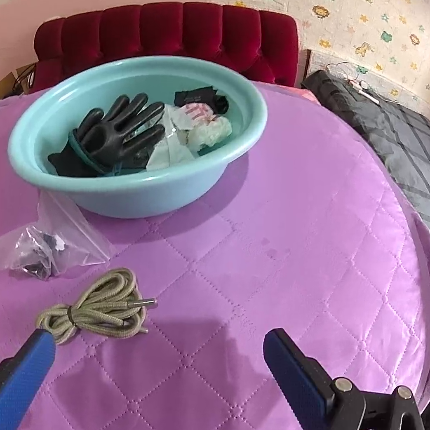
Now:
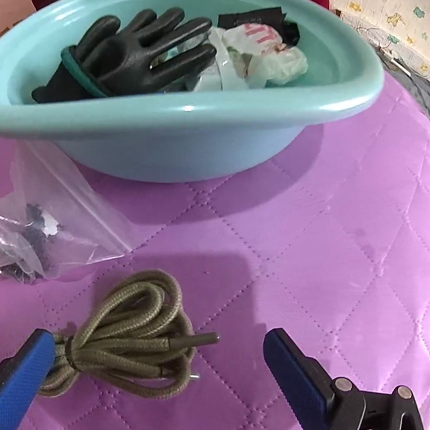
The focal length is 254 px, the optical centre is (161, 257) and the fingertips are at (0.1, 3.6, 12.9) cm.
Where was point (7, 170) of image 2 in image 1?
[34, 206]
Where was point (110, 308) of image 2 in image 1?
[94, 288]
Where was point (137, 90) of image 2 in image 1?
[115, 160]
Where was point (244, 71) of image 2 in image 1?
[185, 139]
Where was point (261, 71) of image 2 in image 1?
[195, 139]
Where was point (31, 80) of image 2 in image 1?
[48, 147]
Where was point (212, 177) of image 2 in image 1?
[160, 213]
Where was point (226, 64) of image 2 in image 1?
[172, 136]
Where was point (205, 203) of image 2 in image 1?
[155, 230]
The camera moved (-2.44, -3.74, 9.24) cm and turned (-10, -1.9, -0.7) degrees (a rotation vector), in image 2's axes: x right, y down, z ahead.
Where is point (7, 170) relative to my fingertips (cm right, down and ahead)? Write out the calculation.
In image 1: (34, 206)
Lens distortion: too large to triangulate
Depth ≈ 18.0 cm
Right of the camera ≈ -13.2 cm
Down from the camera ≈ -7.5 cm
From the fingertips = (right, down, depth) - fingertips = (-13.2, -7.5, 18.0) - (0.1, 3.6, 12.9) = (-13.3, -11.1, 5.1) cm
Between the fingers? no
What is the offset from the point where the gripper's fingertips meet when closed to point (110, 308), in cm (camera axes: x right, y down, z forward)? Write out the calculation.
In image 1: (94, 288)
Lens distortion: small
With the camera's turn undone = (94, 288) rotated by (10, 1.9, 0.7) degrees = (103, 243)
Shift in y = 243 - 308 = -65 px
Pixels from centre = 243 - 257 = -14 px
Depth = (focal length * move down - pixels from centre * move ahead) / shift = (254 * (-3.74) - (-14) * 9.24) / (-65) = (-949.96 - (-129.36)) / (-65) = -820.6 / (-65) = 12.6 cm
Right of the camera = (x - centre x) * depth / focal length = (110 - 161) * 12.6 / 254 = -2.5 cm
Down from the camera = (y - centre y) * depth / focal length = (308 - 257) * 12.6 / 254 = 2.5 cm
From the fingertips = (right, down, depth) - fingertips = (-2.5, 2.5, 12.6) - (0.1, 3.6, 12.9) = (-2.6, -1.1, -0.3) cm
Between the fingers? maybe
